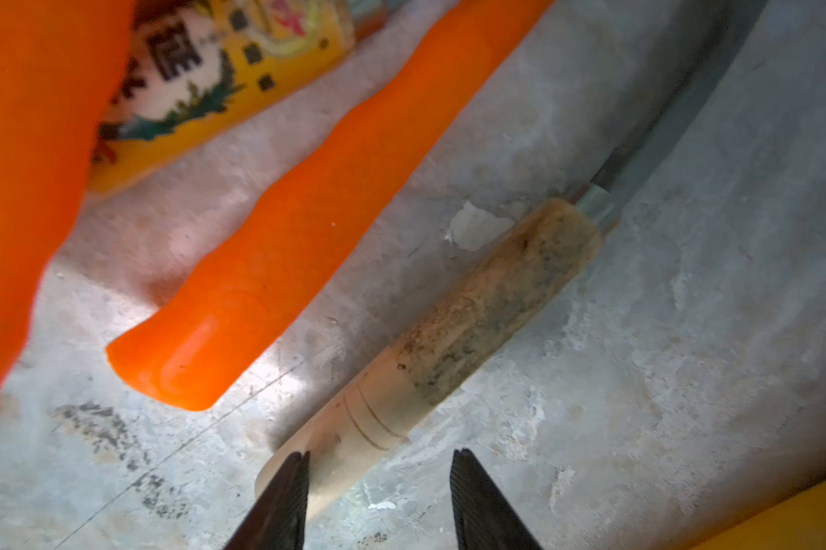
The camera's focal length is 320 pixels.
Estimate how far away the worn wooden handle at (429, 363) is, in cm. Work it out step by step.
Actual size: about 2.1 cm
Edge pixels: (402, 334), (454, 389)
Size in pixels = sqrt((454 - 402)^2 + (389 - 334)^2) = 76 px
Depth = focal length * actual size / size in pixels = 320 * 2.1 / 76 = 8.8 cm
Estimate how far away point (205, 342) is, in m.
0.082
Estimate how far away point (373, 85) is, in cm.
8.5
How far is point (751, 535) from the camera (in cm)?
15.6
